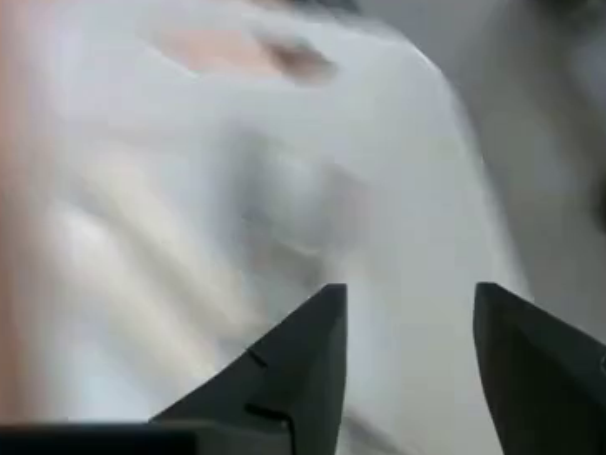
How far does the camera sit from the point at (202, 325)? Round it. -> 0.20m
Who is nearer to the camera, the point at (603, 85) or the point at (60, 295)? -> The point at (60, 295)
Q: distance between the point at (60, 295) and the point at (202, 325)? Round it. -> 0.05m
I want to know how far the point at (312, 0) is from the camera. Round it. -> 0.27m
